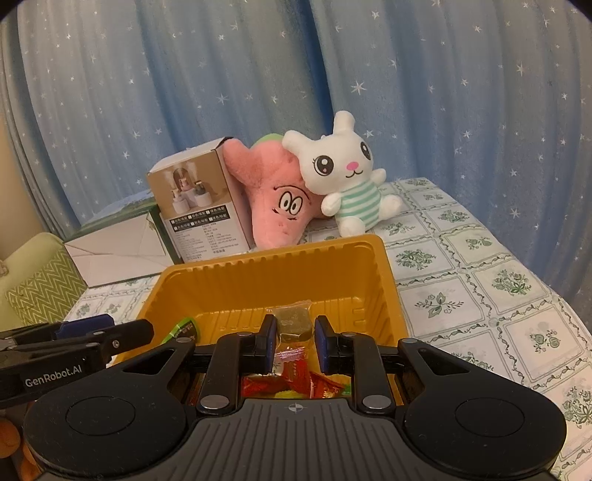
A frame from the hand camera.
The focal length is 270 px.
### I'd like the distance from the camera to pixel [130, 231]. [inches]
16.8 in from the camera.

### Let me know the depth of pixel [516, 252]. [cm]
About 60.2 cm from the camera.

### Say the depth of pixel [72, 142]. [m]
0.782 m or so.

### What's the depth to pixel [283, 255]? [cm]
Depth: 29.7 cm.

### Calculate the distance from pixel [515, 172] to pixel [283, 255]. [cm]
Roughly 62.8 cm in a straight line.

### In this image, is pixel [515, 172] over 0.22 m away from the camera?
yes

